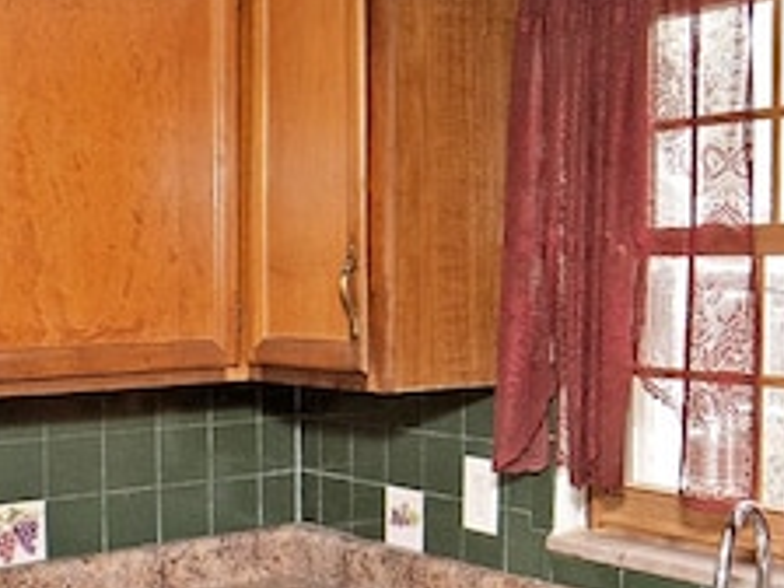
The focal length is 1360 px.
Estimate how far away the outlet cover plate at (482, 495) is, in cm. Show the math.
Edge pixels: (480, 457), (480, 534)
Physical size ~ 12.3 cm
Apparent size = 534 - 457 = 77 px
Distance = focal length * physical size / apparent size = 1360 * 12.3 / 77 = 217.2 cm
